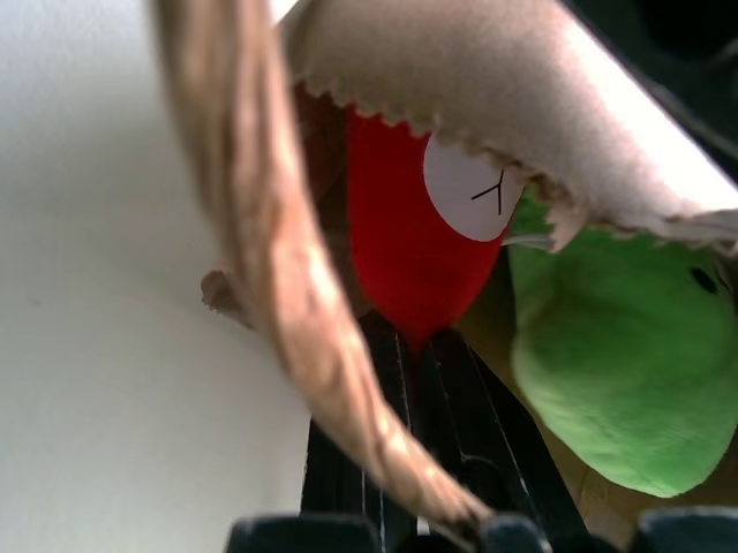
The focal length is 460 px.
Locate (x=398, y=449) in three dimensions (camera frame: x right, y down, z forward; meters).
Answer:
(0.005, 0.024, 0.062)

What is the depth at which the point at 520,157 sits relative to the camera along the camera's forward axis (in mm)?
61

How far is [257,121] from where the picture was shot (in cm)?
5.2

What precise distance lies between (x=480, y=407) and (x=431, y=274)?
0.083ft

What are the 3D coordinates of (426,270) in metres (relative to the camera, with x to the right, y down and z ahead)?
(0.011, -0.001, 0.083)

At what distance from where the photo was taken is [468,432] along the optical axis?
0.215 ft

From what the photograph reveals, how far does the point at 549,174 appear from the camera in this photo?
0.062 metres

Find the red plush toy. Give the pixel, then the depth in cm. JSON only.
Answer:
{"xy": [404, 230], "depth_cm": 8.1}

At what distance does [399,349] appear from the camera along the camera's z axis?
0.262ft

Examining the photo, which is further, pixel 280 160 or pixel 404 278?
pixel 404 278

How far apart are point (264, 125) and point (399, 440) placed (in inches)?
1.76

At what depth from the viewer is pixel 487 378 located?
0.074 m

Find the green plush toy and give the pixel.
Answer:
(623, 358)

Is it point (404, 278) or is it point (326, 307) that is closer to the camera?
point (326, 307)

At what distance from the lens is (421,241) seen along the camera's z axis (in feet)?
0.266

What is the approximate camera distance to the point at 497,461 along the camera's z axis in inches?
2.46

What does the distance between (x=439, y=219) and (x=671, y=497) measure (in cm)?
10.0

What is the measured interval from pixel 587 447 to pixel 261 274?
89 millimetres
